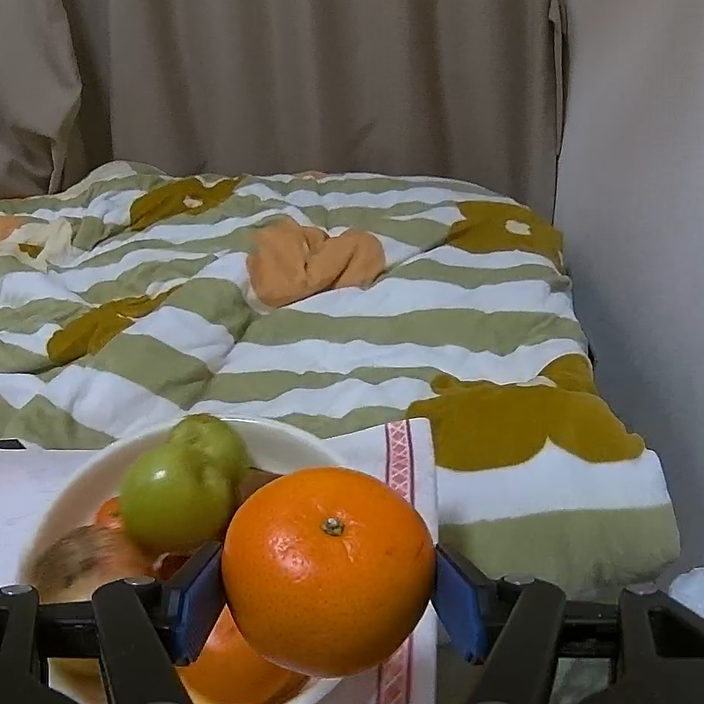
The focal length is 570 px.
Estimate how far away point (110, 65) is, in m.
1.070
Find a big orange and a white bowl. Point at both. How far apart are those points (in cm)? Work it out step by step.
Big orange: at (327, 567), depth ≈ 11.5 cm
White bowl: at (277, 448), depth ≈ 33.6 cm
Difference across the image ≈ 3.3 cm
Depth difference = 33.6 − 11.5 = 22.1 cm
Total distance = √(difference across the image² + depth difference²) = √(3.3² + 22.1²) = 22.3 cm
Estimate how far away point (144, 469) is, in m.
0.259
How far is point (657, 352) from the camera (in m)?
0.765
